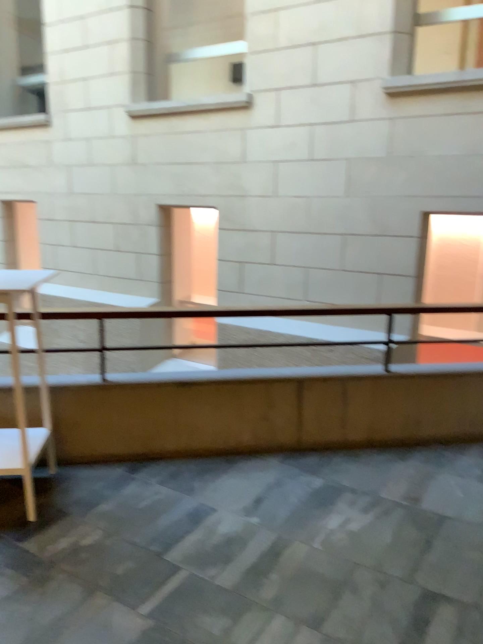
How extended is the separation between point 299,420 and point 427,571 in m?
1.27

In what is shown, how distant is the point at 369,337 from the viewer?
3.54m

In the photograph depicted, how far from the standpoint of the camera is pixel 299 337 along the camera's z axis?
3434 millimetres

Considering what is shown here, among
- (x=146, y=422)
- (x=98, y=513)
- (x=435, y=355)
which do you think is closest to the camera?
(x=98, y=513)

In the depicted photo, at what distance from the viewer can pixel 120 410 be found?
128 inches

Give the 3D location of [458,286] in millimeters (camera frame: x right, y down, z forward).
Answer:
(1492, -193, 3670)

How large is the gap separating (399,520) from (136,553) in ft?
4.30

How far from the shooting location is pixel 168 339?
3.30 metres

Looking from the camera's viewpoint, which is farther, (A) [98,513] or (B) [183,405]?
(B) [183,405]

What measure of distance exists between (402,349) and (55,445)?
234cm

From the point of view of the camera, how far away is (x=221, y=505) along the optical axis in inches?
109

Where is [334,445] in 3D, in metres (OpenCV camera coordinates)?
(0.62, 0.86, 3.52)

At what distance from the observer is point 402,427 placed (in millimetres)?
3582

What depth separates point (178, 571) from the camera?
7.55ft

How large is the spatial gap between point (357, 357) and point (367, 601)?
170cm

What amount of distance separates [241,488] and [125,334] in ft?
3.70

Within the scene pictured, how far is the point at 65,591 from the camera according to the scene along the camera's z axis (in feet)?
7.11

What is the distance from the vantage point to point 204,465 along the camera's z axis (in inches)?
127

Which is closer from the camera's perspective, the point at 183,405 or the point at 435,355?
the point at 183,405

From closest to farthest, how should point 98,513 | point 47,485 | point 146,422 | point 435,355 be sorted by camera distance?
point 98,513, point 47,485, point 146,422, point 435,355

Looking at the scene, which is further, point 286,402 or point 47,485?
point 286,402

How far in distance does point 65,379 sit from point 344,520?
1742mm

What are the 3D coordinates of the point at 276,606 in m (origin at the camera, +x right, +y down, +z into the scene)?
(0.14, 1.15, 2.12)
